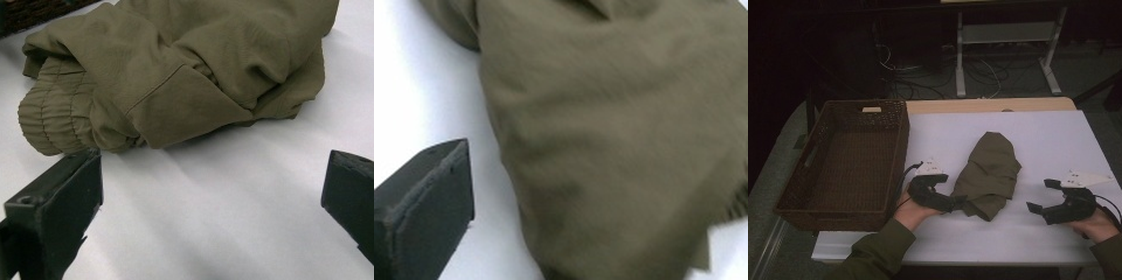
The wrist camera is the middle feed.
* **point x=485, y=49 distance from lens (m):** 0.142
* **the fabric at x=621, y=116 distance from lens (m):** 0.121
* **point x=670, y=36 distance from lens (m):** 0.134
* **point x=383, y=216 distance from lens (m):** 0.065
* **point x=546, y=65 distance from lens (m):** 0.129
